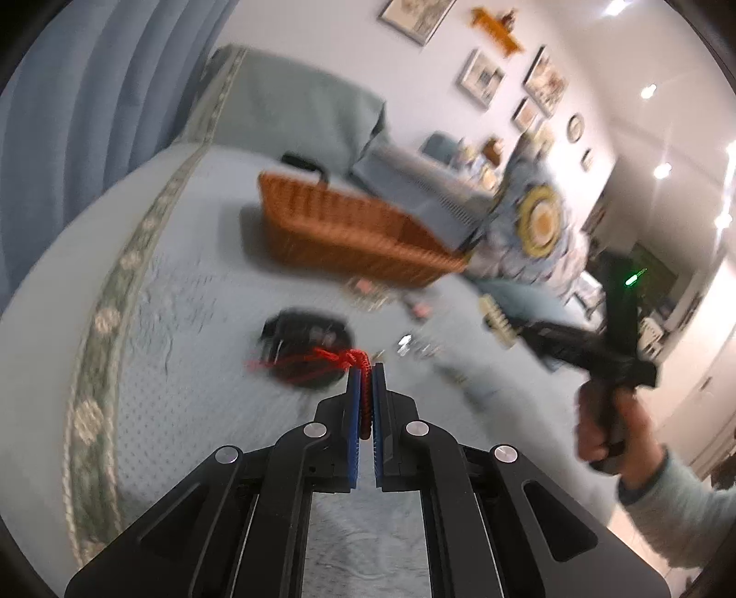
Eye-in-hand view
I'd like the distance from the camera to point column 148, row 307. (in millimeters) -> 175 millimeters
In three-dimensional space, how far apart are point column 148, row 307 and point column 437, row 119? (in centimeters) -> 167.1 centimeters
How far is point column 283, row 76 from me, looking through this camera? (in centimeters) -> 81.9 centimeters
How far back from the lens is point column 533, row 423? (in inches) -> 10.6 inches
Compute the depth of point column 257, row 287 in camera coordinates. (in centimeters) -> 25.6 centimeters
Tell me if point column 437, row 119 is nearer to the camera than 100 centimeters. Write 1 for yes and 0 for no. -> 0
